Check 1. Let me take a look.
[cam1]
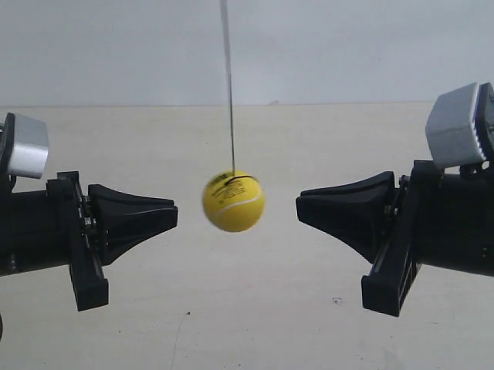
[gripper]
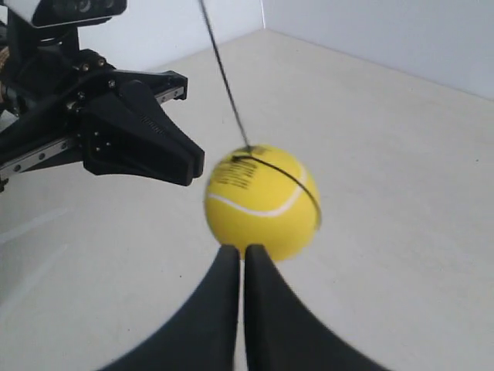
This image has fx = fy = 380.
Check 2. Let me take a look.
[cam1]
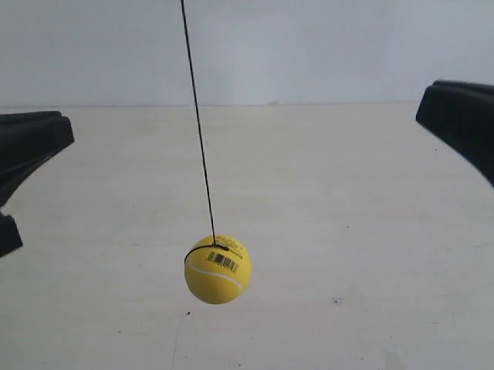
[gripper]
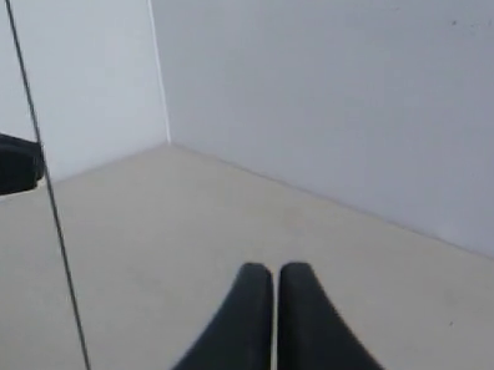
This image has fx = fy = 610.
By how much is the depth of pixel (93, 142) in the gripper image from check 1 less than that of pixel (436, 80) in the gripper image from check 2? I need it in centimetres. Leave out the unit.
48.7

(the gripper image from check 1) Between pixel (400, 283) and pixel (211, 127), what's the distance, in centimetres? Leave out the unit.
39.9

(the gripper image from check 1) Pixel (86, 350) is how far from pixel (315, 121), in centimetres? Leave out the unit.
43.9

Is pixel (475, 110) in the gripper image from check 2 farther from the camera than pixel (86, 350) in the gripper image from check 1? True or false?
true

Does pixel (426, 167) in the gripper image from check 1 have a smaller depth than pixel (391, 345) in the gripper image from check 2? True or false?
true

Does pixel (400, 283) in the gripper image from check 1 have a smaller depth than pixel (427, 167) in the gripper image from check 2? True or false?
true

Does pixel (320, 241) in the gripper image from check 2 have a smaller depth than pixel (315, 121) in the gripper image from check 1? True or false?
false

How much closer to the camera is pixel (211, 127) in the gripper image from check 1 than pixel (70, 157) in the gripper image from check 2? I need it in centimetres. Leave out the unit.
38.9

